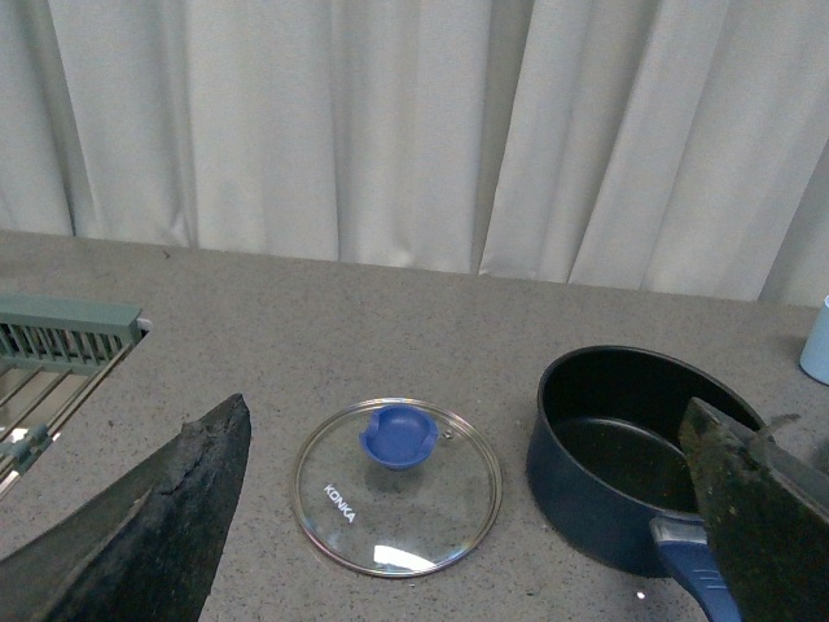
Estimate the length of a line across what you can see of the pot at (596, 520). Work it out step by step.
Real span ≈ 17.8 cm
Opposite edges: (629, 571), (655, 352)
Span in pixels = √((655 - 629)² + (571 - 352)²) = 221 px
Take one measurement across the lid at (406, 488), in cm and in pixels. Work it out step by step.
Real span ≈ 16.9 cm
Opposite edges: (290, 488), (501, 488)
Span in pixels = 501 - 290 = 211 px
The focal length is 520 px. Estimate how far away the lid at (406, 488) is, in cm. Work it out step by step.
Distance from the camera = focal length × real span / span in pixels = 520 × 16.9 / 211 = 41.6 cm
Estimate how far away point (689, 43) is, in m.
0.538
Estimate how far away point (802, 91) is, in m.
0.569
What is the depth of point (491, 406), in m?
0.507
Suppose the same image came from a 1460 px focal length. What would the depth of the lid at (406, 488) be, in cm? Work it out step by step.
Distance from the camera = focal length × real span / span in pixels = 1460 × 16.9 / 211 = 116.9 cm
